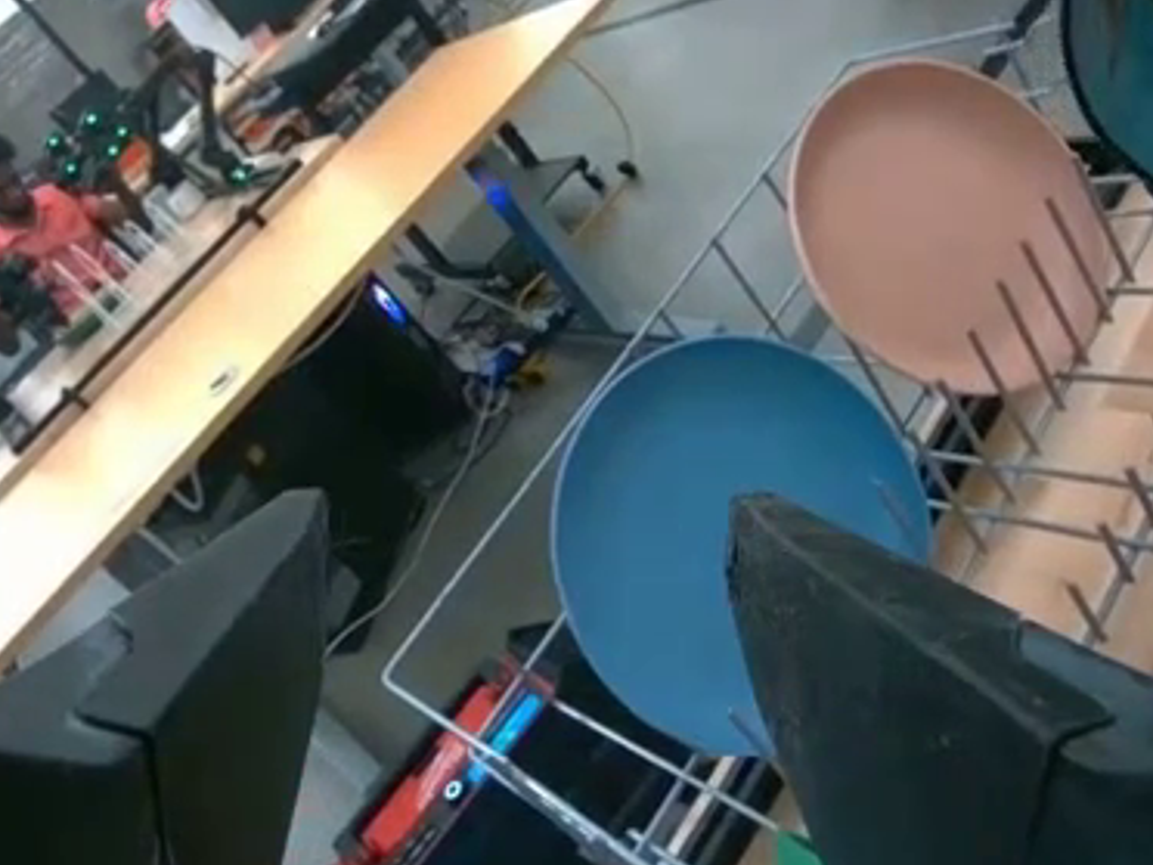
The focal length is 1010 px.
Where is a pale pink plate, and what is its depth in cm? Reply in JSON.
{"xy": [937, 162], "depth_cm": 57.4}
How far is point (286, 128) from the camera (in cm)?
294.5
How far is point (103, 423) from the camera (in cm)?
205.9
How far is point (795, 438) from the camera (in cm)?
49.9
